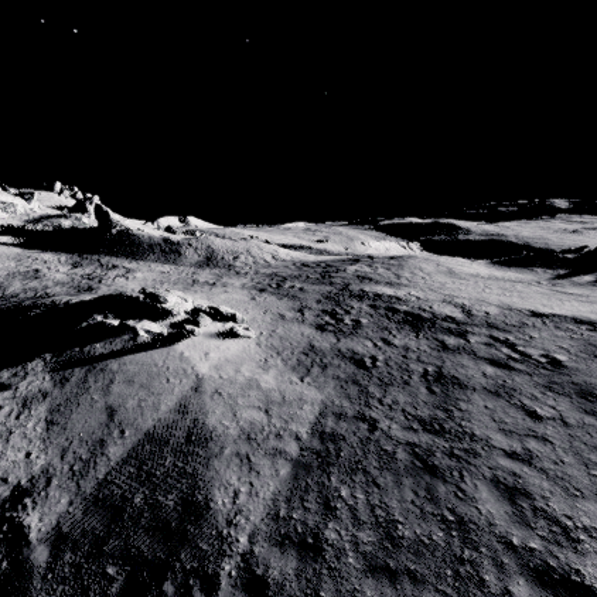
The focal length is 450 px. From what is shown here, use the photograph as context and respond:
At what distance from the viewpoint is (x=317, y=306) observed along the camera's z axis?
2256 centimetres

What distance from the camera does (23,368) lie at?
14.4 m

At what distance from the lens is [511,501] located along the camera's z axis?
8.58m

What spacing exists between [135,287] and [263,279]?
28.2 ft

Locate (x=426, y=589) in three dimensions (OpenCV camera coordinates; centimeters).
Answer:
(194, 434, 712)

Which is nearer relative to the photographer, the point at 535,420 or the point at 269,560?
the point at 269,560

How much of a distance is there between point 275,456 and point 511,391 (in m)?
6.90

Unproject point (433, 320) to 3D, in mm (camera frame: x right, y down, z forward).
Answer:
(5853, 903, 19529)

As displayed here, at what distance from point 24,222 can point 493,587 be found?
64656mm

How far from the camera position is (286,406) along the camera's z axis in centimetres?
1271

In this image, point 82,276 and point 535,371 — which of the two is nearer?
point 535,371

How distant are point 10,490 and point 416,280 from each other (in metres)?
23.8

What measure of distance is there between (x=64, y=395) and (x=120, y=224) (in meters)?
40.6

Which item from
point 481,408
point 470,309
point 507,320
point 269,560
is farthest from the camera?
point 470,309

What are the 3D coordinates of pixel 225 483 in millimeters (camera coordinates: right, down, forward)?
(-1518, 3852, 9895)

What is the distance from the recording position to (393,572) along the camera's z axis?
7481 mm

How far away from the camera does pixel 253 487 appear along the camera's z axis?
32.1ft

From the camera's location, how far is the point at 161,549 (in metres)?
8.53

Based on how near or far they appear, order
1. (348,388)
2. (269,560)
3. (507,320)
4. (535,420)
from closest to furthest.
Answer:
(269,560), (535,420), (348,388), (507,320)

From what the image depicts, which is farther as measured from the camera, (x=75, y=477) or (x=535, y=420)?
(x=535, y=420)

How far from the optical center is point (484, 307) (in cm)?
2177

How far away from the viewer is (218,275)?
120 feet

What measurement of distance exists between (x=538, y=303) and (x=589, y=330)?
5.16 metres
